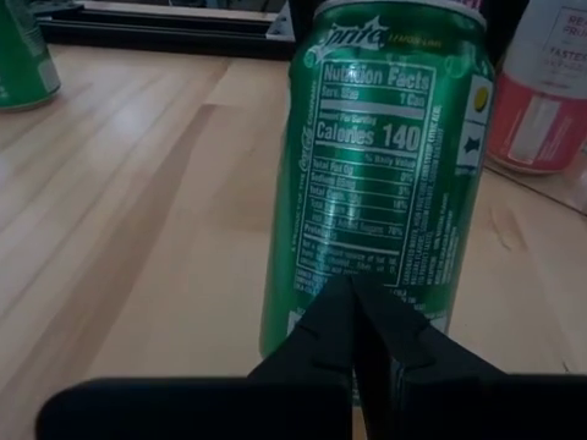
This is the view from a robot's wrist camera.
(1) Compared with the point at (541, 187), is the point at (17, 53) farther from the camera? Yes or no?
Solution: Yes.
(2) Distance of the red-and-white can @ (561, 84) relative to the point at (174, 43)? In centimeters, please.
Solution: ~37.9cm.
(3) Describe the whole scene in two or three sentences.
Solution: The camera looks across a light wooden surface with visible grain, with black gripper parts along the bottom edge. A green drink can stands near the middle, part of another green item shows at the upper left, and a pinkish-red and white can is at the upper right. Dark rail-like structures run along the back.
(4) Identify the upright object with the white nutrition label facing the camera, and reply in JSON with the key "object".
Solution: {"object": "Sprite can"}
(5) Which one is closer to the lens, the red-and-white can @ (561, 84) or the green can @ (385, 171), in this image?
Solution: The green can.
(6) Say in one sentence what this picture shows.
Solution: A green soda can stands on a wooden surface just beyond a dark gripper, with parts of other cans visible at the sides.
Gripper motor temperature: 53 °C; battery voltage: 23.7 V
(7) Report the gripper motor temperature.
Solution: The gripper motor temperature is 53 °C.
